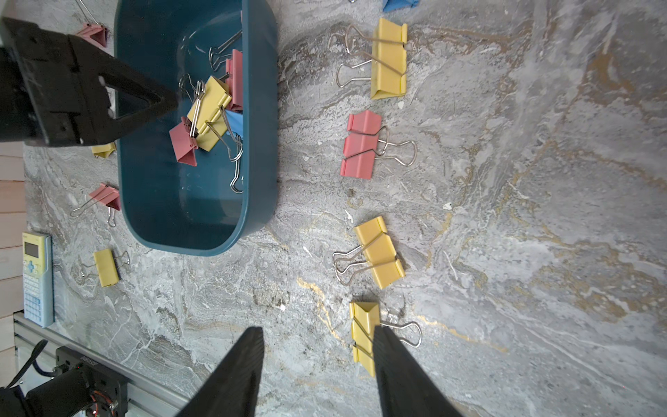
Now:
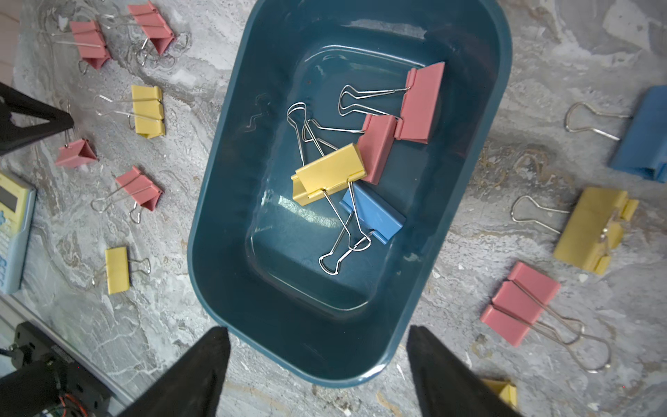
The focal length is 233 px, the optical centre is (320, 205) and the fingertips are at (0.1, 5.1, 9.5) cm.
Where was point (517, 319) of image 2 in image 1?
[363, 160]
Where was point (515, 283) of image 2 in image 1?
[353, 132]
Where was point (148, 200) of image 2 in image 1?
[111, 200]
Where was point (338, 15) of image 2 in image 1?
[182, 3]
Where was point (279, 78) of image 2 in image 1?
[168, 69]
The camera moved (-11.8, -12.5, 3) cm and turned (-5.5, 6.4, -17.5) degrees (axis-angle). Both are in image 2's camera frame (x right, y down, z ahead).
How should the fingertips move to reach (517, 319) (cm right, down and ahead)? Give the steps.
Match in image 1: (363, 160)
Lens distortion: small
With the camera's turn undone = (363, 160) rotated by (5.5, -6.4, 17.5) degrees = (352, 149)
Parallax in y = 149 − 319 = -170 px
Pixels from centre = 149 − 205 = -56 px
Depth = (focal length × move down − pixels from centre × move ahead) / parallax = (233 × (-12.5) − (-56) × 3) / (-170) = (-2912.5 − (-168)) / (-170) = -2744.5 / (-170) = 16.1 cm
Right of the camera ≈ 13.7 cm
Down from the camera ≈ 7.4 cm
Offset = (right, down, depth) − fingertips = (13.7, 7.4, 16.1) − (0.1, 5.1, 9.5) = (13.6, 2.3, 6.6) cm
Between the fingers? no
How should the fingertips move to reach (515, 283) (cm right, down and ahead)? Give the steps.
Match in image 1: (353, 132)
Lens distortion: small
With the camera's turn undone = (353, 132) rotated by (5.5, -6.4, 17.5) degrees = (352, 118)
Parallax in y = 118 − 283 = -165 px
Pixels from centre = 118 − 205 = -87 px
Depth = (focal length × move down − pixels from centre × move ahead) / parallax = (233 × (-12.5) − (-87) × 3) / (-165) = (-2912.5 − (-261)) / (-165) = -2651.5 / (-165) = 16.1 cm
Right of the camera ≈ 13.5 cm
Down from the camera ≈ 5.0 cm
Offset = (right, down, depth) − fingertips = (13.5, 5.0, 16.1) − (0.1, 5.1, 9.5) = (13.4, -0.1, 6.6) cm
Between the fingers? no
